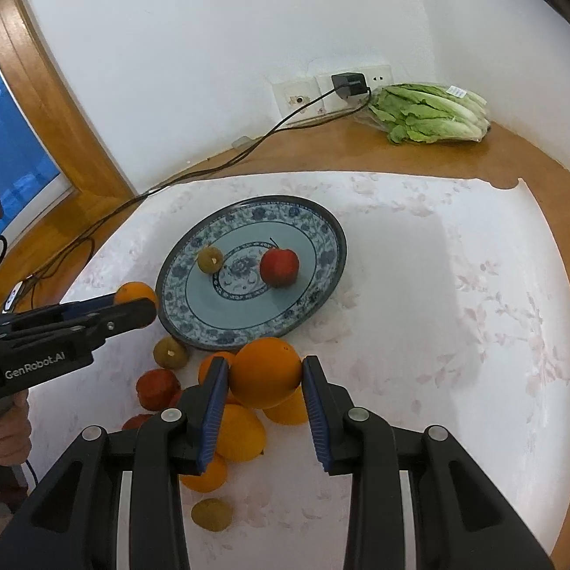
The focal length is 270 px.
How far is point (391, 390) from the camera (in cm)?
14.9
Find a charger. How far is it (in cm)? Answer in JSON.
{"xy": [347, 86], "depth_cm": 34.9}
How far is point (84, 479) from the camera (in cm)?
4.6
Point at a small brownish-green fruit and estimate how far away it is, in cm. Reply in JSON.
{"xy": [211, 513], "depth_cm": 11.8}
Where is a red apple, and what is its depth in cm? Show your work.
Position in the image: (279, 266)
Opposite edges: (259, 268), (298, 268)
Apparent size = 298 - 259 = 39 px
Real size ≈ 2.9 cm
Depth = focal length * real size / apparent size = 270 * 2.9 / 39 = 20.1 cm
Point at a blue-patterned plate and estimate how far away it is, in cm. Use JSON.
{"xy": [226, 309], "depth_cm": 22.1}
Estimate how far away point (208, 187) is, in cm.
38.6
